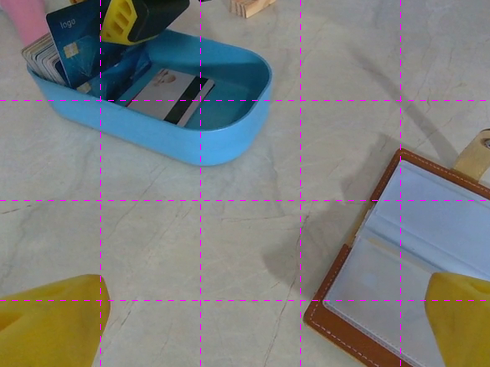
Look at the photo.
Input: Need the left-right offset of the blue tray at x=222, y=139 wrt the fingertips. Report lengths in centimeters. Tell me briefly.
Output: About 2.8 centimetres to the left, I think.
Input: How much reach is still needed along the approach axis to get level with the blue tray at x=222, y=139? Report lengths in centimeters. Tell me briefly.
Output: About 13.8 centimetres.
